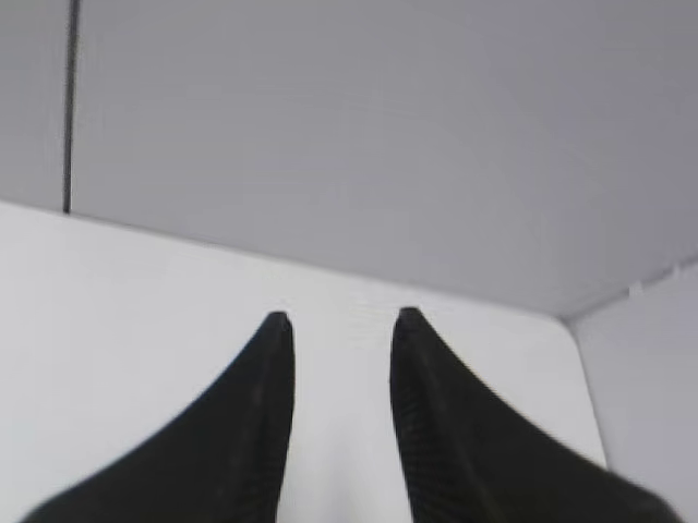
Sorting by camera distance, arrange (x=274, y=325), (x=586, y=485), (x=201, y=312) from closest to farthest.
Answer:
1. (x=586, y=485)
2. (x=274, y=325)
3. (x=201, y=312)

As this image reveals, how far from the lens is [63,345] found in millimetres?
275

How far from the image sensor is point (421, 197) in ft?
0.983

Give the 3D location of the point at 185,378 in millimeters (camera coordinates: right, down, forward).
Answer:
(-89, 74, 290)

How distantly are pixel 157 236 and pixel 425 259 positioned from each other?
17.2cm

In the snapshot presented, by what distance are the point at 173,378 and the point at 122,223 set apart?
0.101 m

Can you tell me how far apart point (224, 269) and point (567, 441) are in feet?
0.843

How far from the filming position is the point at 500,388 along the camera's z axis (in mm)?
366

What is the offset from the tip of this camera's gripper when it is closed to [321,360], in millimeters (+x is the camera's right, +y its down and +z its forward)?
(-17, 47, 204)

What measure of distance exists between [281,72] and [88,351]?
17.4cm

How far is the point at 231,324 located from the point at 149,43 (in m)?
0.162

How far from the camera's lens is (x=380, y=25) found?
20.5cm

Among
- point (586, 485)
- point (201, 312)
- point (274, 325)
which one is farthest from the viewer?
point (201, 312)

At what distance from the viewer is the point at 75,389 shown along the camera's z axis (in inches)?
10.52

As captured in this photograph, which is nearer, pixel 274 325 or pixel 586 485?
pixel 586 485

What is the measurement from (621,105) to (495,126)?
0.175 ft

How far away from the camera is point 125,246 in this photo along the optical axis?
0.313 metres

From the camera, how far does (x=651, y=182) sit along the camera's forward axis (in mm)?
285

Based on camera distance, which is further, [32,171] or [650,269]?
[650,269]

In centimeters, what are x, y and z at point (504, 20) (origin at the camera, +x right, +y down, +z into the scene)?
(5.7, -8.3, 20.2)

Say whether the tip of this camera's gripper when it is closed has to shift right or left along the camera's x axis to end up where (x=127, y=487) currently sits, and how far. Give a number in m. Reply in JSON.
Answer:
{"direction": "left", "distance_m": 0.024}

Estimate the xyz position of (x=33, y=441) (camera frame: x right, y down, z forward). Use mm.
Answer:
(-148, 93, 250)

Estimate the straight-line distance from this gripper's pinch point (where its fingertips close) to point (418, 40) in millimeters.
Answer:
140

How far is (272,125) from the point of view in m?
0.252

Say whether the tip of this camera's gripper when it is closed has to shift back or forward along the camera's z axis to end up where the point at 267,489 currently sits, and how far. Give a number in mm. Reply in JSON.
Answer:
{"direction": "back", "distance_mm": 38}

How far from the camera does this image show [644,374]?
373 millimetres
